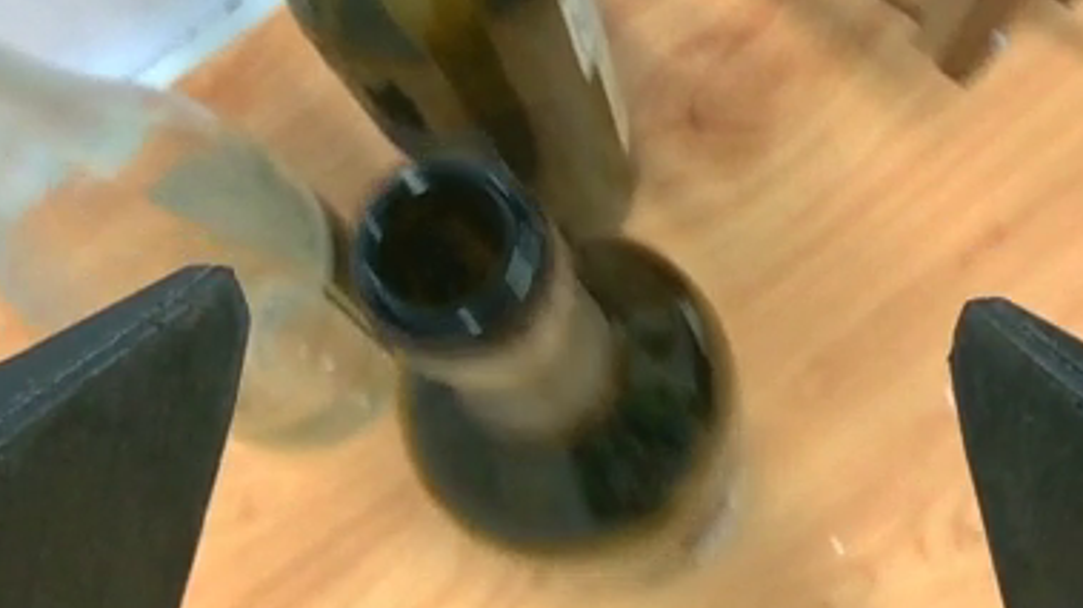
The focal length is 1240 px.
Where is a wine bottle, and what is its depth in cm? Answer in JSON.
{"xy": [555, 329], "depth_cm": 18.4}
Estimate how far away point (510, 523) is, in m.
0.25
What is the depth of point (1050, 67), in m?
0.47
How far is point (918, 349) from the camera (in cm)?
43.8
